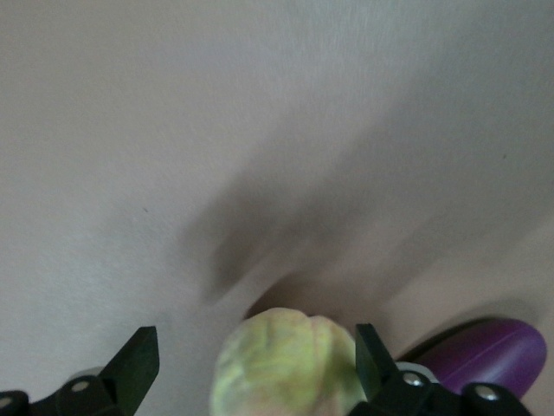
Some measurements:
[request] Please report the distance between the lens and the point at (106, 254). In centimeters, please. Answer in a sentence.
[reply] Measured from the camera, the point at (106, 254) is 18.1 cm away.
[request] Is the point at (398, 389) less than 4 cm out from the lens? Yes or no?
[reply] No
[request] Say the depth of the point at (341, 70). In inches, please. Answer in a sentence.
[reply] The point at (341, 70) has a depth from the camera of 6.3 in.
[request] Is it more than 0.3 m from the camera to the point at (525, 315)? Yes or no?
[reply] No
